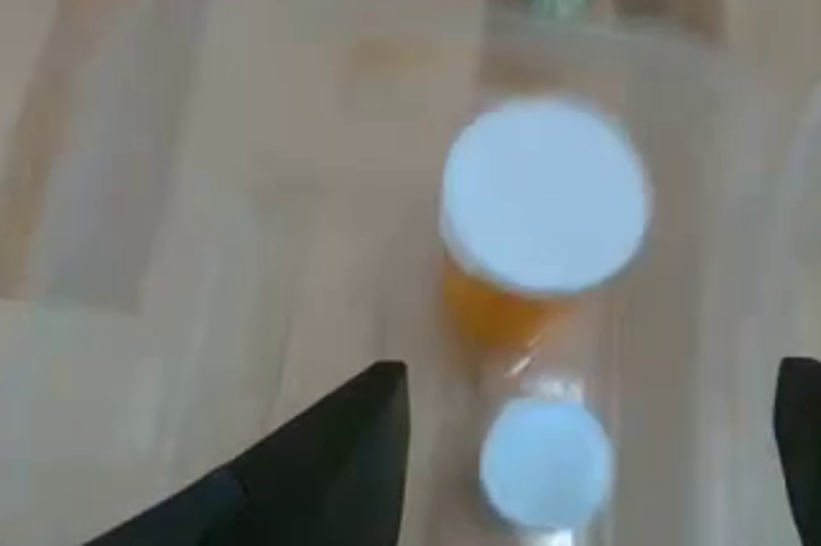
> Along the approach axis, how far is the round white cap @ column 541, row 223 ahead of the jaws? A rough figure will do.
7 cm
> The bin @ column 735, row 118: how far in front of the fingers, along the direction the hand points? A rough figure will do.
17 cm
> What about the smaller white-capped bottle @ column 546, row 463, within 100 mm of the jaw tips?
yes
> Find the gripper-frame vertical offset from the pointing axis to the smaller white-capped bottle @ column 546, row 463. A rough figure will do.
down: 4 cm
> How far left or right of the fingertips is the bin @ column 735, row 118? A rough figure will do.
right: 7 cm
